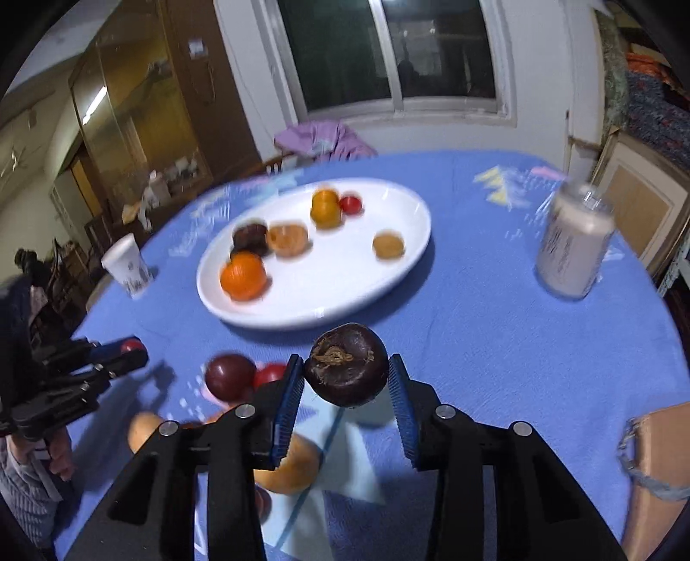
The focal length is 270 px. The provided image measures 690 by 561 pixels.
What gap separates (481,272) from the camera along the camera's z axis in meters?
0.228

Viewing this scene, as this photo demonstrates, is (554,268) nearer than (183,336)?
Yes

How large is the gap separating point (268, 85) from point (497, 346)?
4.961 feet

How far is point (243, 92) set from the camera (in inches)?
41.80

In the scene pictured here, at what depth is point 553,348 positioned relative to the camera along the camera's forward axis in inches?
6.12

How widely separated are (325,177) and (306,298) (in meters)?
0.313

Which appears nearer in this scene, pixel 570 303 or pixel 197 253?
pixel 570 303

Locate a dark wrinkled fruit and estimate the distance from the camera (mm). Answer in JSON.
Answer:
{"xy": [346, 365], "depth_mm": 117}

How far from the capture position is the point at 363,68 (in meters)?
0.997

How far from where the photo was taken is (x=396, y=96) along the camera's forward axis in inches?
41.21

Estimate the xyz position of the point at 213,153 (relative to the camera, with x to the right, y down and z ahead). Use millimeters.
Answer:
(-640, -678, 1030)

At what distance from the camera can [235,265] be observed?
23.3cm

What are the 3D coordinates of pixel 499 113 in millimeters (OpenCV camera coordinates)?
(764, -905, 932)

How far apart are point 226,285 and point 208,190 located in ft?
3.434

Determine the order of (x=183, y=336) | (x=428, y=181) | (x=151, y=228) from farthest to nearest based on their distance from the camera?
1. (x=151, y=228)
2. (x=428, y=181)
3. (x=183, y=336)

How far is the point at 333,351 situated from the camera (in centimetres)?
12.3

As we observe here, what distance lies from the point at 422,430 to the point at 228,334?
0.705 feet

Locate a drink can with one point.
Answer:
[575,246]

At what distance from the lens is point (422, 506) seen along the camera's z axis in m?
0.110

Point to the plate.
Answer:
[345,298]
